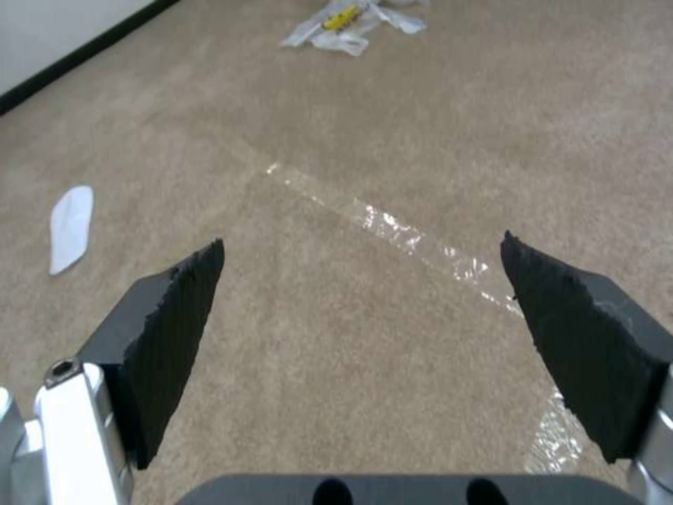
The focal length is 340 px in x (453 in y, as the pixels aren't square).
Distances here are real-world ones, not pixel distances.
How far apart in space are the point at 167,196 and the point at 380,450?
26.56 inches

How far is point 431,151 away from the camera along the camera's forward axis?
2.266 ft

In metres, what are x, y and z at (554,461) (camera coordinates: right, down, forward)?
(0.239, 0.171, 0.371)

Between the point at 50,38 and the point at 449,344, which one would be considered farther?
the point at 50,38

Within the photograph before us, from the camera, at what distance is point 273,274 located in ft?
1.996

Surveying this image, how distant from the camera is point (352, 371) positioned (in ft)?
1.573

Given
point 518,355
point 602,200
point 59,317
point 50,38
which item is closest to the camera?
point 518,355

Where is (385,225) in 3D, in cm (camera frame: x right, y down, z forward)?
(8.8, -3.7, 61.2)

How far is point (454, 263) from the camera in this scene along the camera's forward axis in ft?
1.759

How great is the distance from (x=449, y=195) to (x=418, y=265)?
136mm

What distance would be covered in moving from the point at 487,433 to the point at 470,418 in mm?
22

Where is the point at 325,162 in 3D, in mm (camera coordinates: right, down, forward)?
(-25, -150, 749)

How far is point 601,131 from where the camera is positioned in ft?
2.020

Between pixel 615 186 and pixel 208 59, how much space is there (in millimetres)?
1233

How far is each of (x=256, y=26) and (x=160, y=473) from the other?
122.6 centimetres

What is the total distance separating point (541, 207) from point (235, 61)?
102.1cm

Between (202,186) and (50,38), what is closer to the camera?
(202,186)

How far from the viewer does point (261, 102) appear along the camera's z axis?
96.7 cm

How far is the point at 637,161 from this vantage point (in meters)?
0.561

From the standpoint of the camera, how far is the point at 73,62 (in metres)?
1.527

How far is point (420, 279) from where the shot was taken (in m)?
0.534

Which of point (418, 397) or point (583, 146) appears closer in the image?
point (418, 397)

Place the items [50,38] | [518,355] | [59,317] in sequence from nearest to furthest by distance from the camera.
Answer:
[518,355]
[59,317]
[50,38]
